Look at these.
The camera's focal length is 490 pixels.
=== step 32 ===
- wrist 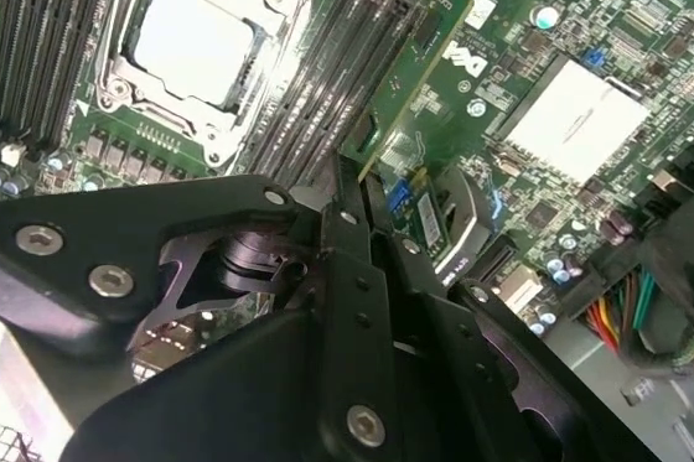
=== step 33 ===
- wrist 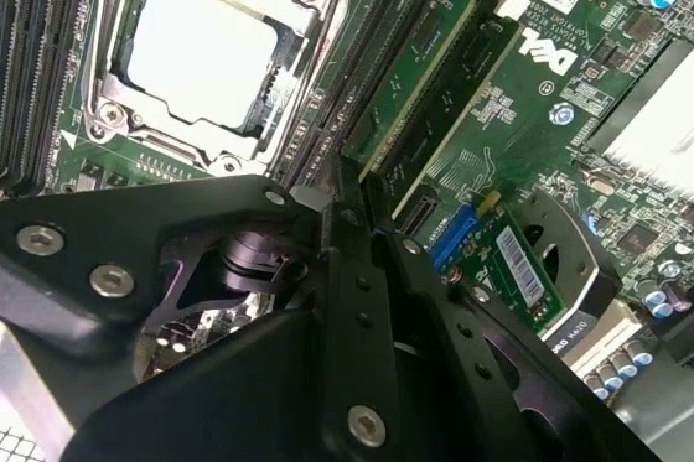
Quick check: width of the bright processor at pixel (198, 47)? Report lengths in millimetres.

About 44 mm

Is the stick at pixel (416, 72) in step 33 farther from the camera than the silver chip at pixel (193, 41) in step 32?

No

